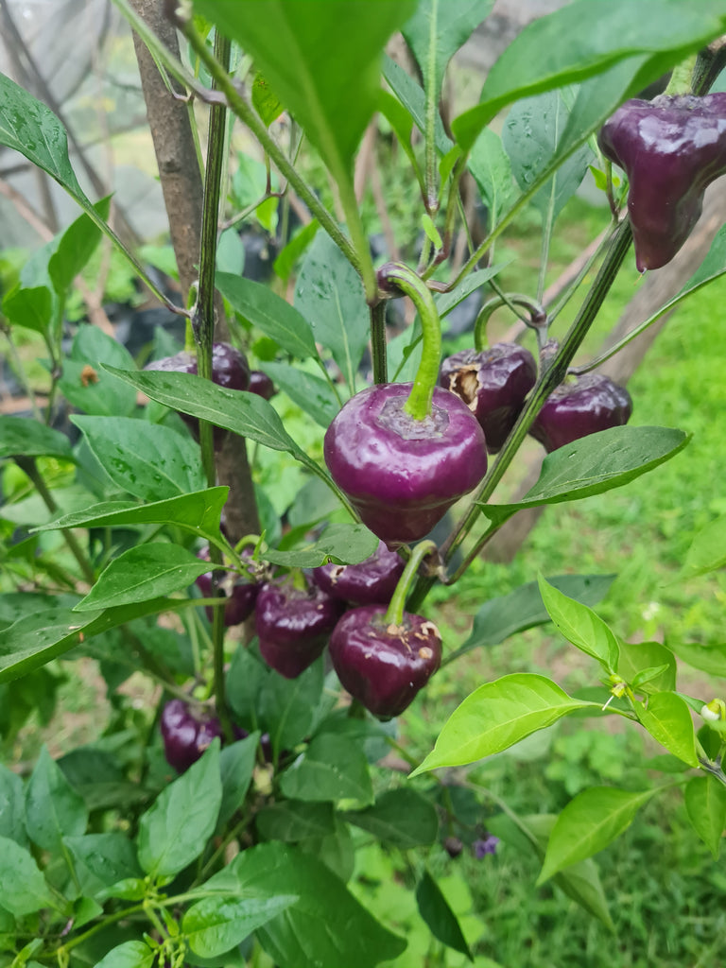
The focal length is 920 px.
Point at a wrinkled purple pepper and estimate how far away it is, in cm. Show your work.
Position in the image: (405, 458)
Endpoints: (323, 451), (486, 467)
Span in the image = sqrt((486 - 323)^2 + (467 - 451)^2) = 164 px
Actual span: about 3.5 cm
Depth = focal length * actual span / span in the image = 920 * 3.5 / 164 = 19.6 cm
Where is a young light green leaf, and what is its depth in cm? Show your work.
Position in the image: (500, 719)
Endpoints: (411, 773), (562, 690)
Span in the image = sqrt((562 - 411)^2 + (773 - 690)^2) = 172 px
Actual span: about 4.0 cm
Depth = focal length * actual span / span in the image = 920 * 4.0 / 172 = 21.4 cm
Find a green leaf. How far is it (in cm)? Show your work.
Position in the image: (598, 465)
Endpoints: (490, 515), (676, 430)
Span in the image = sqrt((676 - 490)^2 + (515 - 430)^2) = 205 px
Actual span: about 4.6 cm
Depth = focal length * actual span / span in the image = 920 * 4.6 / 205 = 20.6 cm
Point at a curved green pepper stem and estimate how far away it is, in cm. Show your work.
Position in the image: (429, 328)
Endpoints: (406, 267), (429, 413)
Span in the image = sqrt((429 - 406)^2 + (413 - 267)^2) = 148 px
Actual span: about 3.1 cm
Depth = focal length * actual span / span in the image = 920 * 3.1 / 148 = 19.3 cm
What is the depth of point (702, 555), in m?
0.249
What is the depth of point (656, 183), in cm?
19.8
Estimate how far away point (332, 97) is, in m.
0.141
